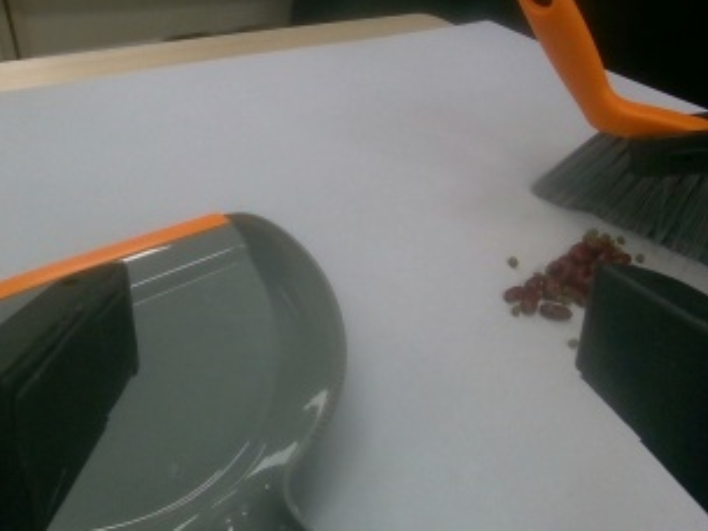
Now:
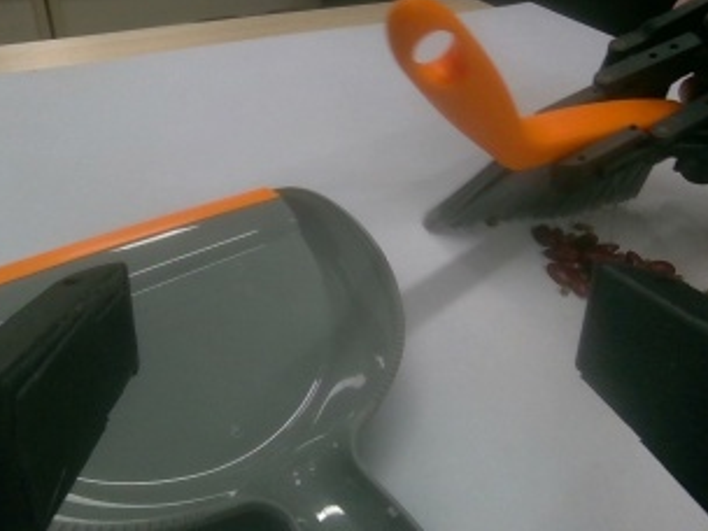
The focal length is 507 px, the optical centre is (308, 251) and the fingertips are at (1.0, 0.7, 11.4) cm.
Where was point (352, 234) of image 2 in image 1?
[300, 260]
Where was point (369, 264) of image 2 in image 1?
[317, 289]
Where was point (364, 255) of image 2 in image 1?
[313, 280]
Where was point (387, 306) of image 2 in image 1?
[332, 335]
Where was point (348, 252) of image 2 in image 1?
[299, 276]
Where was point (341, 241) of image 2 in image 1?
[291, 266]
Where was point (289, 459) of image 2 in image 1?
[223, 505]
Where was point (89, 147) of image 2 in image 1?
[42, 174]
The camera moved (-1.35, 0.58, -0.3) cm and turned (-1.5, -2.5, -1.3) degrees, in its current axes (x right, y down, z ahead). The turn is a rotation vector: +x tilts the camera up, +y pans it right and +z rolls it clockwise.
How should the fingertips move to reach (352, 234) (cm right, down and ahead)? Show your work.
Match in image 1: (300, 260)
Lens distortion: small
Corrected for the turn = (300, 260) rotated by (1.5, 2.5, 1.3) degrees = (322, 247)
Disparity in x = 322 − 352 = -30 px
Pixels from centre = 322 − 308 = 14 px
Depth = (focal length × move right − pixels from centre × move ahead) ÷ disparity = (507 × (-1.35) − 14 × (-0.3)) ÷ (-30) = (-684.45 − (-4.2)) ÷ (-30) = -680.25 ÷ (-30) = 22.7 cm
Right of the camera = (x − centre x) × depth ÷ focal length = (352 − 308) × 22.7 ÷ 507 = 2.0 cm
Down from the camera = (y − centre y) × depth ÷ focal length = (234 − 251) × 22.7 ÷ 507 = -0.8 cm
From the fingertips = (right, down, depth) − fingertips = (2.0, -0.8, 22.7) − (1.0, 0.7, 11.4) = (1.0, -1.5, 11.3) cm
Would closing now pinch that exact spot? no
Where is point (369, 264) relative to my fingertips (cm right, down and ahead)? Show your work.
Match in image 1: (317, 289)
Lens distortion: small
Corrected for the turn = (317, 289) rotated by (1.5, 2.5, 1.3) degrees = (338, 276)
Disparity in x = 338 − 369 = -31 px
Pixels from centre = 338 − 308 = 30 px
Depth = (focal length × move right − pixels from centre × move ahead) ÷ disparity = (507 × (-1.35) − 30 × (-0.3)) ÷ (-31) = (-684.45 − (-9)) ÷ (-31) = -675.45 ÷ (-31) = 21.8 cm
Right of the camera = (x − centre x) × depth ÷ focal length = (369 − 308) × 21.8 ÷ 507 = 2.6 cm
Down from the camera = (y − centre y) × depth ÷ focal length = (264 − 251) × 21.8 ÷ 507 = 0.6 cm
From the fingertips = (right, down, depth) − fingertips = (2.6, 0.6, 21.8) − (1.0, 0.7, 11.4) = (1.6, -0.1, 10.4) cm
Would closing now pinch that exact spot? no
